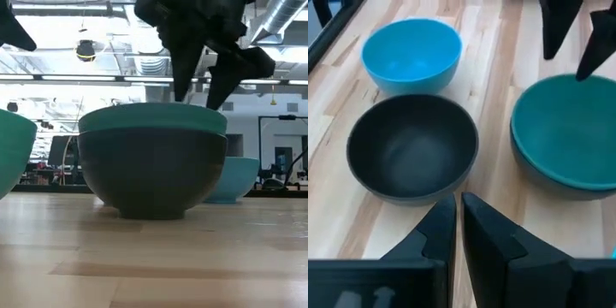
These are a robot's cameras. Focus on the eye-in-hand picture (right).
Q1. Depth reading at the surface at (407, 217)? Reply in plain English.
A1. The distance between the lens and the surface at (407, 217) is 33.8 centimeters.

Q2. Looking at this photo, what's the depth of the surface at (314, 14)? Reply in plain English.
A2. The distance from the camera to the surface at (314, 14) comes out to 210.5 centimeters.

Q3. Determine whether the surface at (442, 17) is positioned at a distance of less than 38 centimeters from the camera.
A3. No

